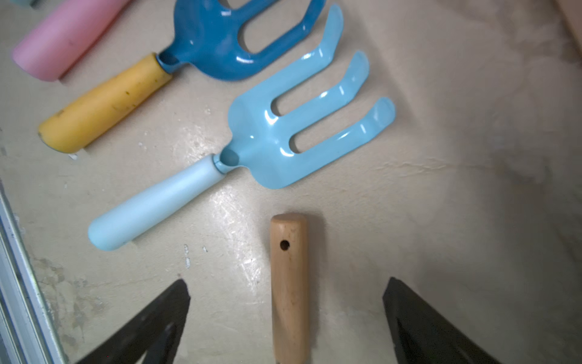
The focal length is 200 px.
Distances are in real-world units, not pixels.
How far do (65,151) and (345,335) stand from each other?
237mm

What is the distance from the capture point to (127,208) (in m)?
0.140

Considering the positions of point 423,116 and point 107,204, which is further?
point 107,204

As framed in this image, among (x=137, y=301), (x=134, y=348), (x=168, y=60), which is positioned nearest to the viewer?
(x=134, y=348)

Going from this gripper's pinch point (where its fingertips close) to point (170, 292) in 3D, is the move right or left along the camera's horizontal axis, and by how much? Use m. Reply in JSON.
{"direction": "left", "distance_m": 0.050}

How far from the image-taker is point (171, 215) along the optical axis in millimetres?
156

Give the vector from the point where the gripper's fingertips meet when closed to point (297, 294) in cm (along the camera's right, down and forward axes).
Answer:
(0.5, 1.2, 2.5)

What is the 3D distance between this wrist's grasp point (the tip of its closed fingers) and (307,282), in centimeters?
3.6

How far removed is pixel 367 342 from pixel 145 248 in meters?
0.173

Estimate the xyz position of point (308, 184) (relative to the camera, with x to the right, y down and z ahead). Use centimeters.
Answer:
(1.4, 0.3, 13.8)

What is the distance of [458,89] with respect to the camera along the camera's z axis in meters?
0.120

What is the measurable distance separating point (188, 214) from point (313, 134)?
0.107m

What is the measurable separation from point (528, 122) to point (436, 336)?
12.5 cm

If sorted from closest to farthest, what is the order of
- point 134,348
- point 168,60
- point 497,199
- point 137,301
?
1. point 134,348
2. point 497,199
3. point 168,60
4. point 137,301

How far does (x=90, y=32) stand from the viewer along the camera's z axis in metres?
0.156

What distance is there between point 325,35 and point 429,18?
6.2 centimetres

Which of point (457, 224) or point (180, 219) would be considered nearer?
point (457, 224)

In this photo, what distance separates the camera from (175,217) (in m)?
0.156

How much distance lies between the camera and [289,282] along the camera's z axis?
0.120 meters

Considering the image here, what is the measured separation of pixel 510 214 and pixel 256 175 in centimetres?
15.0

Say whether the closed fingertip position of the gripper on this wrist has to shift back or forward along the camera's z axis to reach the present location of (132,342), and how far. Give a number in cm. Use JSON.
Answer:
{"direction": "back", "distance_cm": 3.1}

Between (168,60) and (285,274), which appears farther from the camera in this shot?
(168,60)

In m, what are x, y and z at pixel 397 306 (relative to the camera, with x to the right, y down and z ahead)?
(0.048, 0.052, 0.090)

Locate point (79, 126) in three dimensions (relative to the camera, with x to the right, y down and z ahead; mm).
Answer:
(-151, -37, 148)

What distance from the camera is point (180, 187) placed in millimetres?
135

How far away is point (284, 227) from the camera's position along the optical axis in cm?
12.0

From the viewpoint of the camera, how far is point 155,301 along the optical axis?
0.260ft
